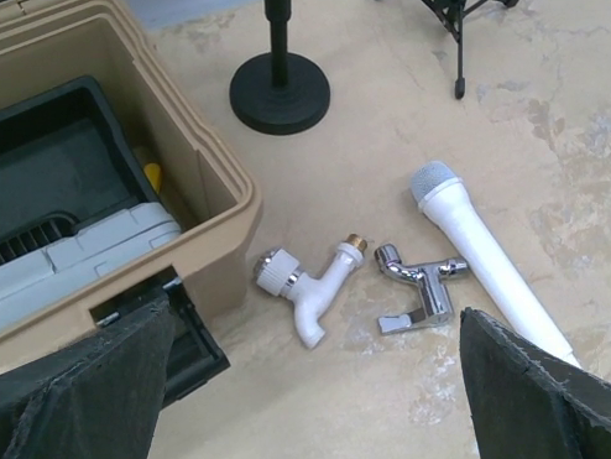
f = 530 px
(1) Lateral offset, tool tip to the white pipe fitting at pixel <281, 276>?
Solution: To be in line with the white pipe fitting at pixel <281, 276>, the fingertips should slide 4.7cm to the left.
(2) How far is the microphone at pixel <440, 196> from where the fingertips are?
Solution: The distance from the fingertips to the microphone at pixel <440, 196> is 36.4cm.
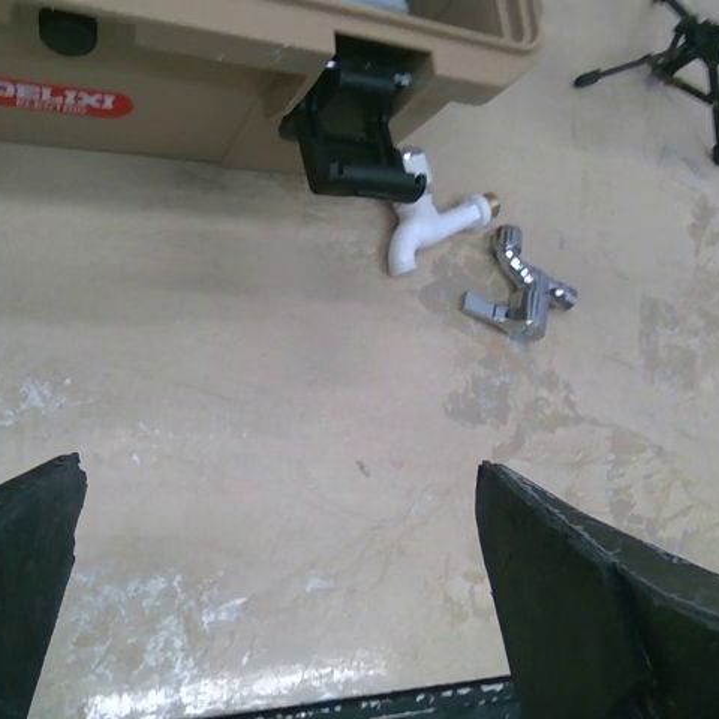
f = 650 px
(3) Lateral offset, tool tip to the white pipe fitting at pixel <426, 225>?
Solution: To be in line with the white pipe fitting at pixel <426, 225>, the fingertips should slide 8.8cm to the right.
